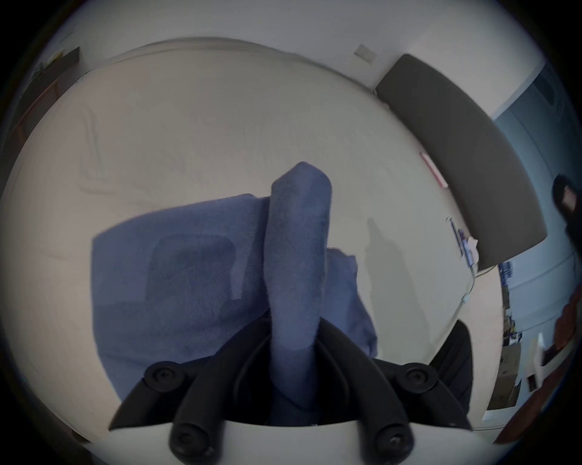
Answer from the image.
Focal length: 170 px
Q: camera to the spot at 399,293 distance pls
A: 8.5 in
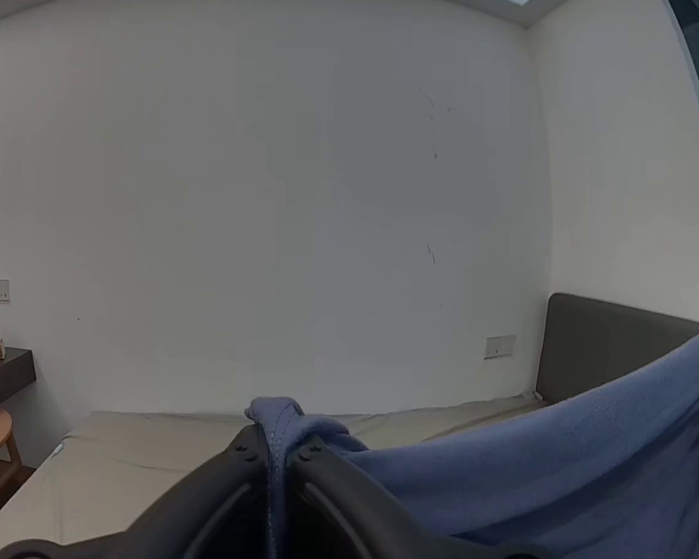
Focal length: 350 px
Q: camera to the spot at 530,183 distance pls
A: 57.4 in
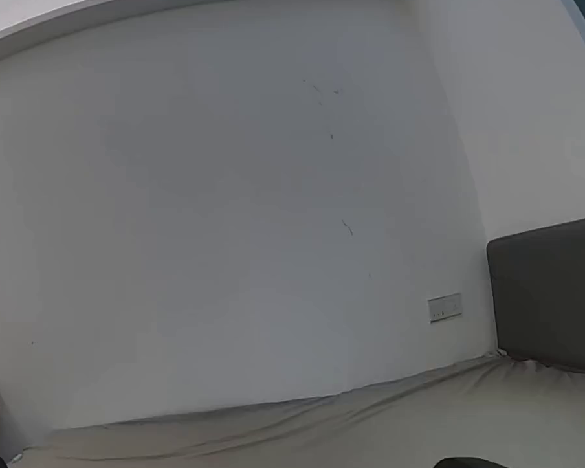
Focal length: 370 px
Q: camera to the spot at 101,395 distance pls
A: 48.2 in
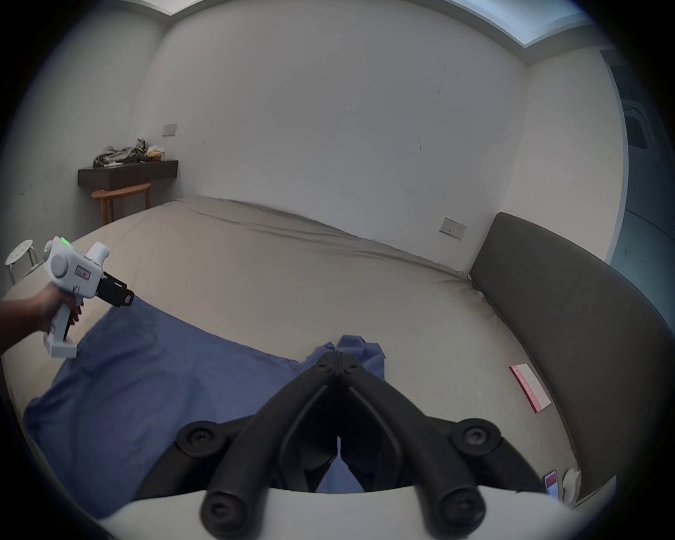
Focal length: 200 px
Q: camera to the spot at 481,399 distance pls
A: 13.7 in
